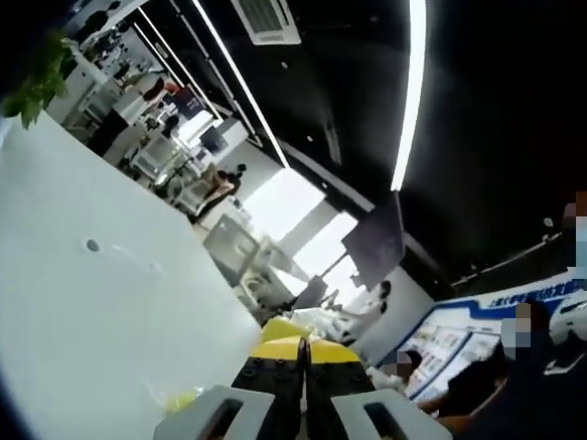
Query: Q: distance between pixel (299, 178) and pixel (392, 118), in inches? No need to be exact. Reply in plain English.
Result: distance from pixel (299, 178) to pixel (392, 118) is roughly 155 in
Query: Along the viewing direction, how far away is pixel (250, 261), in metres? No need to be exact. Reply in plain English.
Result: Pixel (250, 261) lies at roughly 1.67 m from the camera.
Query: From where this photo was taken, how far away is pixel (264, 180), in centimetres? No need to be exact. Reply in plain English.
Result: Pixel (264, 180) has a depth from the camera of 623 cm.
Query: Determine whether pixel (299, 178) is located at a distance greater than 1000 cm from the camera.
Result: Nope.
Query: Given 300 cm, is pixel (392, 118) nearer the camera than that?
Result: Yep.
